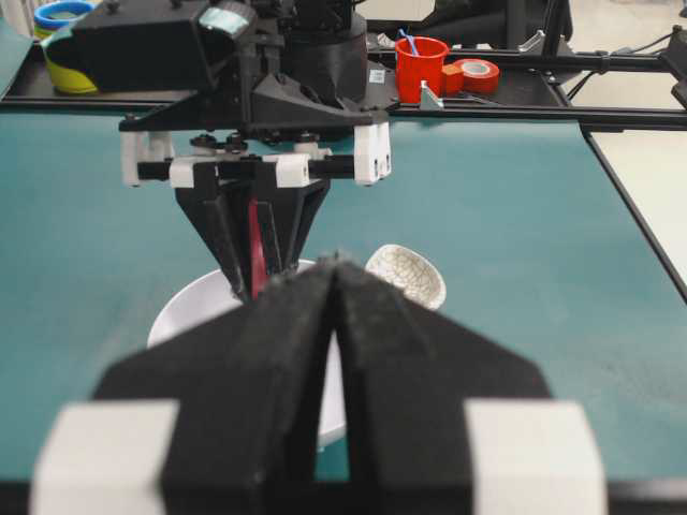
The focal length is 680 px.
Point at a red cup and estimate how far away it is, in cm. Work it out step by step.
Pixel: (421, 67)
Edge pixels: (396, 69), (441, 69)
Size in pixels = 441 - 396 = 45 px
Real size ≈ 5.4 cm
Distance = focal length * real size / size in pixels = 680 * 5.4 / 45 = 81.6 cm
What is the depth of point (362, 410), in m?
0.064
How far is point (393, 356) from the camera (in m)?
0.070
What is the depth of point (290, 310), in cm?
8.5
